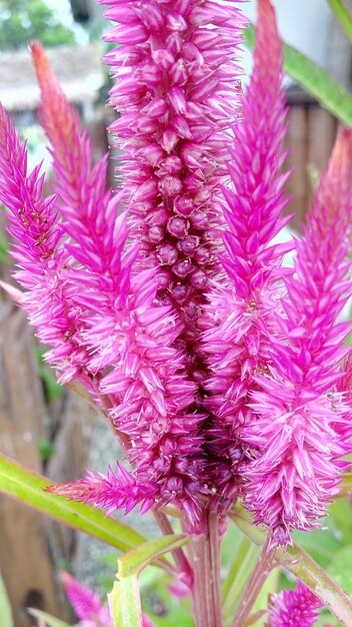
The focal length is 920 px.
The pink flower spike at [107, 490] from the surface at [3, 134], distance? A rough figure will do. Write numbers in words.
Three inches.
So is the celosia flower at [120, 334] further from the camera than 4 inches, would you say? Answer yes or no.
Yes.
Depth estimate for the surface at [230, 393], please. A rough figure will do. Write numbers in words.
Eight inches.
What's the spatial distance between the surface at [230, 393] and the surface at [218, 32]? A rough figure will do. Write numbers in words.
Three inches.
Estimate the camera's range to the pink flower spike at [107, 490]. A rough figure will do. Write numbers in words.
Eight inches.
Guess how far the surface at [327, 334] is from the lens. A rough figure will do. Write numbers in words.
Seven inches.
